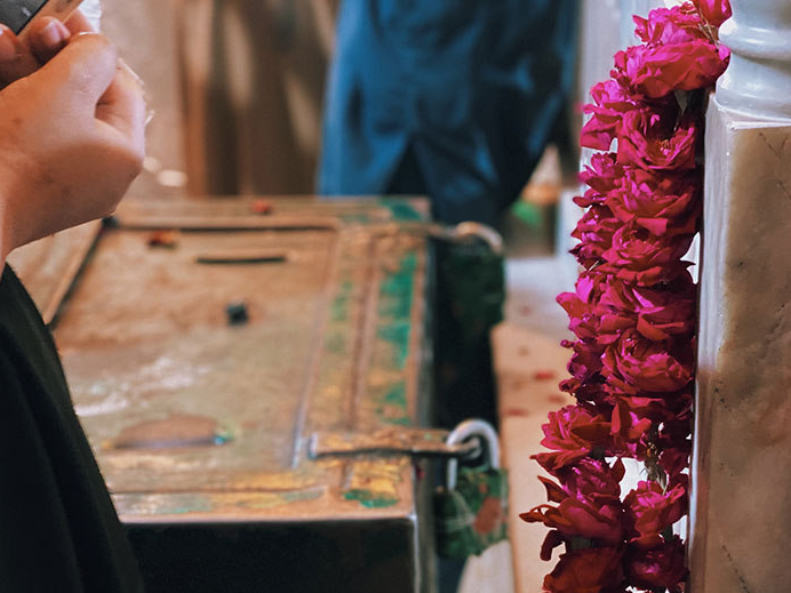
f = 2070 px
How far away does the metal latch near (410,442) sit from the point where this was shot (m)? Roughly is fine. ~1.5 meters
